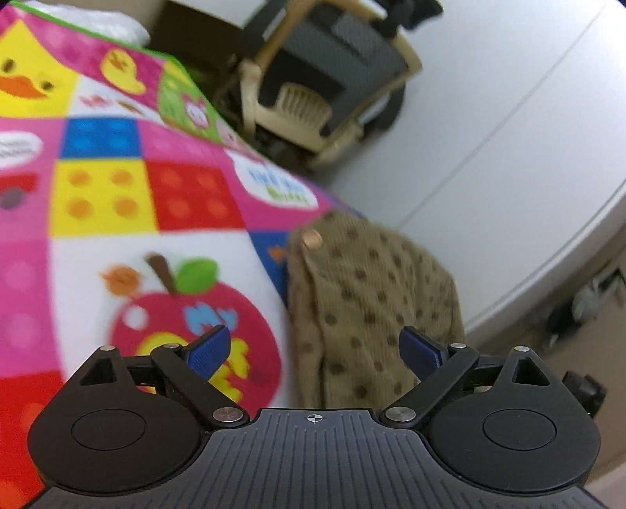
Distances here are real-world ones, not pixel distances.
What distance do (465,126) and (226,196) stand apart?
2.675 feet

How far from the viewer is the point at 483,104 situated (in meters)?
0.728

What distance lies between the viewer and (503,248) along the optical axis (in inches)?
25.85

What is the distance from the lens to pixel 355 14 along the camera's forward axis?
1.981 ft

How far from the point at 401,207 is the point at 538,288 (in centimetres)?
50.8

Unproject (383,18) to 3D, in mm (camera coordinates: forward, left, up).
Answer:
(611, -183, 678)

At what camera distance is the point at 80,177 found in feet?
0.625

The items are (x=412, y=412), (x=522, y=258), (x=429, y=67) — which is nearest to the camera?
(x=412, y=412)

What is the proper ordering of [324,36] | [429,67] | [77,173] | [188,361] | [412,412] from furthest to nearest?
[429,67] → [324,36] → [77,173] → [188,361] → [412,412]

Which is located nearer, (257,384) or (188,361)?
(188,361)

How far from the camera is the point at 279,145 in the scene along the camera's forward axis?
93.2cm

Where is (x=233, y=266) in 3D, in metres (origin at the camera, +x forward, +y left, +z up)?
(0.256, 0.076, -0.007)

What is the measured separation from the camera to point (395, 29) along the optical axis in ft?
2.044

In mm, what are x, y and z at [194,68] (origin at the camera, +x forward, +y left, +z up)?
(1069, 577, 885)

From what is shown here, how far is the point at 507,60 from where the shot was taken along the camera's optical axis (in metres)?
0.652

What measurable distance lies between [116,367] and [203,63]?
1.496 meters

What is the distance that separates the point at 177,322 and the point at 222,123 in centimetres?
65.6

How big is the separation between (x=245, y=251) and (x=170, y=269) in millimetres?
83

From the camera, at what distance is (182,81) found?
574 millimetres

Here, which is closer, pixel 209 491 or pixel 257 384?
pixel 209 491

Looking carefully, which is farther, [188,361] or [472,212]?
[472,212]

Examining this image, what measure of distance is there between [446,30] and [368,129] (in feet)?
1.925

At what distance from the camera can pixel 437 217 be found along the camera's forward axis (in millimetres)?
826
